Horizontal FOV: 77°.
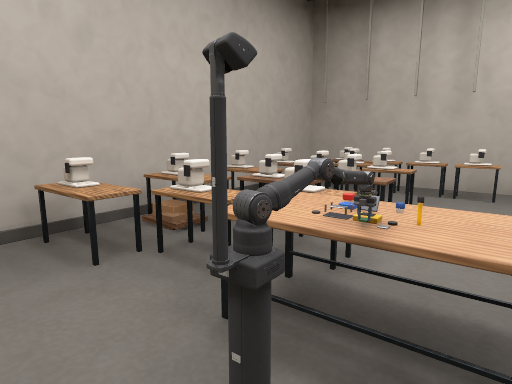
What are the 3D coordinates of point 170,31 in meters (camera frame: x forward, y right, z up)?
(5.614, -1.485, 2.787)

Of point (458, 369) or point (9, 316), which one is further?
point (9, 316)

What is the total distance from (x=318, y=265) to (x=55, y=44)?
4.312 metres

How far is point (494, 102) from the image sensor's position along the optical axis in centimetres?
731.9

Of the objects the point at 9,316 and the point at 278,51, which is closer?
the point at 9,316

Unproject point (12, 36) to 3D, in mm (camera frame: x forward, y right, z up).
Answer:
(3848, -2899, 1851)

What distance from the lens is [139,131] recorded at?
5.324m

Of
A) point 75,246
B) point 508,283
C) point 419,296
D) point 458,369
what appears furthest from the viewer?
point 75,246

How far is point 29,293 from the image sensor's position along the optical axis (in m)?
2.690

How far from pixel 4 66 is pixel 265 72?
17.739 ft

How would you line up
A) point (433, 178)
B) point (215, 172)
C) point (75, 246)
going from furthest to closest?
point (433, 178) > point (75, 246) > point (215, 172)

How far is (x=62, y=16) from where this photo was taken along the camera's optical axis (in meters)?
4.252

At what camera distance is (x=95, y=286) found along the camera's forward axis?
2.818 m

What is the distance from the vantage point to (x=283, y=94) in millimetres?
8663

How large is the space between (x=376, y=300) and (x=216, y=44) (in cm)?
233.9

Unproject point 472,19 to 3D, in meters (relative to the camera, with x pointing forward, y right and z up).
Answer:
(7.359, 4.929, 3.927)

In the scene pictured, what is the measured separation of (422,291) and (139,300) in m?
2.339

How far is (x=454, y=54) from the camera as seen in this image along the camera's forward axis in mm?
7647

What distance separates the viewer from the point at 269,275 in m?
1.157

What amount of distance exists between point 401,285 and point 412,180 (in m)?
3.525

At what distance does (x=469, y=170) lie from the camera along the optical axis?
7.771m

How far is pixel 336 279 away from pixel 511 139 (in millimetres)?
6843
